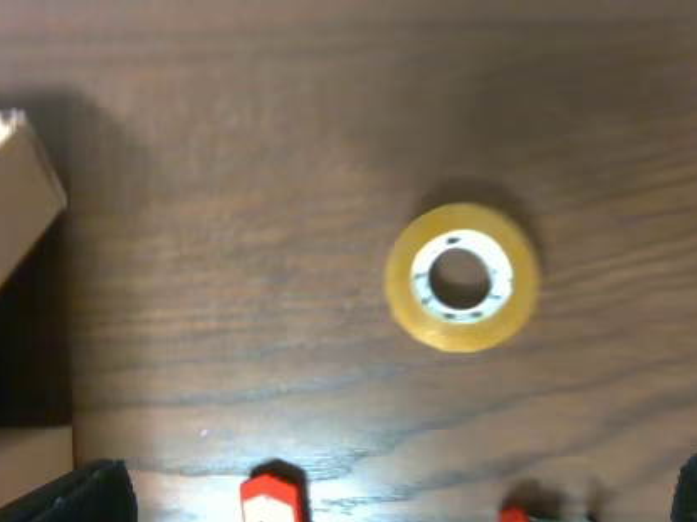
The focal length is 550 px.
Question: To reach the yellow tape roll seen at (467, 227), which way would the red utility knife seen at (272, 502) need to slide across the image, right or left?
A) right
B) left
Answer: A

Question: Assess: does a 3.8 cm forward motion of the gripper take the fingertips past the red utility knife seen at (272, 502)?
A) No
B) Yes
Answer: A

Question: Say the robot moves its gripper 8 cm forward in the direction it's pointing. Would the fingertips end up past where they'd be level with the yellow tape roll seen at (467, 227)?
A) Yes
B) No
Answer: B

